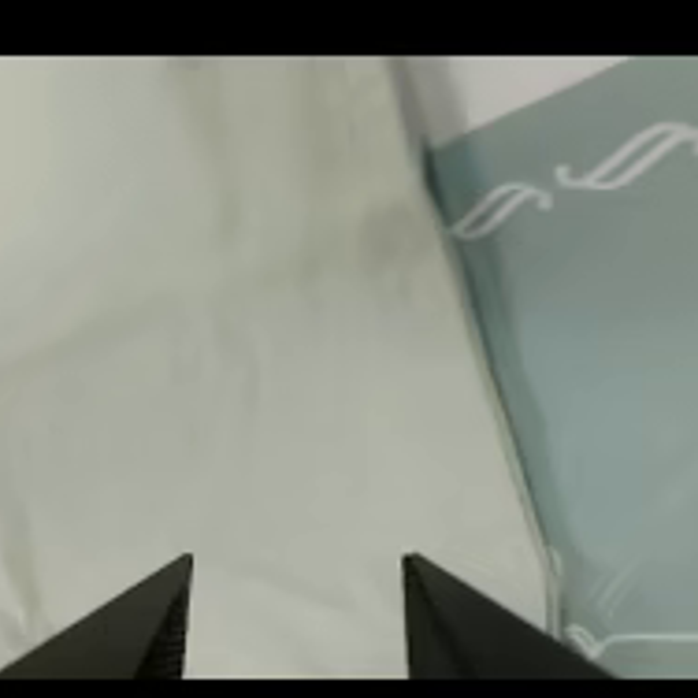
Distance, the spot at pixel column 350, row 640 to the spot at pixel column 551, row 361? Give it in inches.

About 6 in

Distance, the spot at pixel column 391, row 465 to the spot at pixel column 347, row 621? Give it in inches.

About 3 in

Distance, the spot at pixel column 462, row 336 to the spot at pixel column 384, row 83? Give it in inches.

About 3 in

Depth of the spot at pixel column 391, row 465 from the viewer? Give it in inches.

About 11 in

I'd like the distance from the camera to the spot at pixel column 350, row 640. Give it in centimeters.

About 31 cm

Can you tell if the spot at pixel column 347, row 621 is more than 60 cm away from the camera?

No

